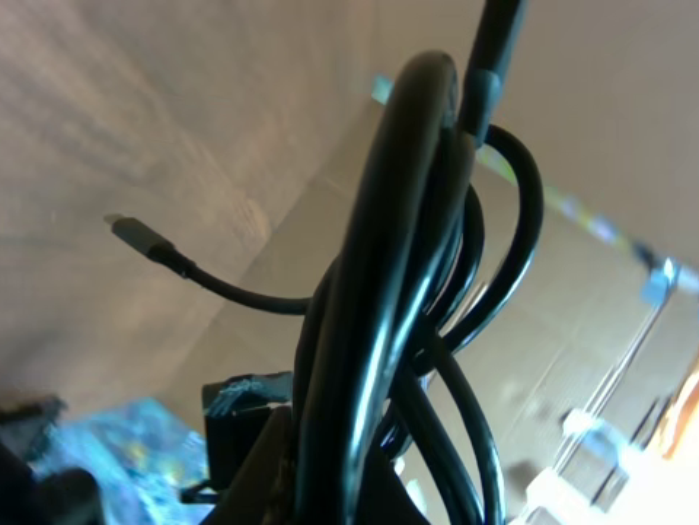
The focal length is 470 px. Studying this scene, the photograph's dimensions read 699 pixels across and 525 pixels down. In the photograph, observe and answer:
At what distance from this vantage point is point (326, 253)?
39.76 inches

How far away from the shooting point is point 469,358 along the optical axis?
3.183 ft

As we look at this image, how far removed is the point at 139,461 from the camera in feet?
3.234

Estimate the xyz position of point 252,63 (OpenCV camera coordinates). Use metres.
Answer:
(-0.112, -0.228, 0.538)

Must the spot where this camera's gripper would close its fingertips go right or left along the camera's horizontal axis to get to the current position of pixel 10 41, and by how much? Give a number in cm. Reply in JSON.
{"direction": "left", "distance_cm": 20.2}

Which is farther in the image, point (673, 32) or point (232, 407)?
point (673, 32)

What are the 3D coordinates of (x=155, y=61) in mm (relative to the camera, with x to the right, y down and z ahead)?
(-168, -173, 398)

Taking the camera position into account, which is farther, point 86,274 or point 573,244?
point 573,244

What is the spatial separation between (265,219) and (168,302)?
264mm

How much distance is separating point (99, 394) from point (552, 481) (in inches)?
33.18

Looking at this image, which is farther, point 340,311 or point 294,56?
point 294,56

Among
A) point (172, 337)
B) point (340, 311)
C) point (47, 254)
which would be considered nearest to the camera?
point (340, 311)

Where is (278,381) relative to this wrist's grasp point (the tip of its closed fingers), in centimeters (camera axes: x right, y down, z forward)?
(-4.1, 4.4, 21.4)

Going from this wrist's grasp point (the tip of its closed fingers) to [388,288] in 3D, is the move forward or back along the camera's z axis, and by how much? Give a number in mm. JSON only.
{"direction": "back", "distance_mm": 35}

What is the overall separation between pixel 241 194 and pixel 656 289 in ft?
2.729

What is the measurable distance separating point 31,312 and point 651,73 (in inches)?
28.97

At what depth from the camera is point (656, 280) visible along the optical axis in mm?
972

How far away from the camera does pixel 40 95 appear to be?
1.042 ft

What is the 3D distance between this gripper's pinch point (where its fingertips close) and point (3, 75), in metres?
0.324

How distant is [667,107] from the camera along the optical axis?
0.606 m

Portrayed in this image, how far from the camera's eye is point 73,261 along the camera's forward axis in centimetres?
45.7

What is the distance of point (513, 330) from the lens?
975mm

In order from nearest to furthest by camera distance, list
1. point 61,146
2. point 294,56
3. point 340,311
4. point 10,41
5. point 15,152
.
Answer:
point 340,311, point 10,41, point 15,152, point 61,146, point 294,56

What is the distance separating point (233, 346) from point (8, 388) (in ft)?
1.718

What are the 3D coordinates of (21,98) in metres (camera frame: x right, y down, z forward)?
(-0.221, -0.110, 0.305)

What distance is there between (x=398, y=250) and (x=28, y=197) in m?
0.399

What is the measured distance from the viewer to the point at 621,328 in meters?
0.966
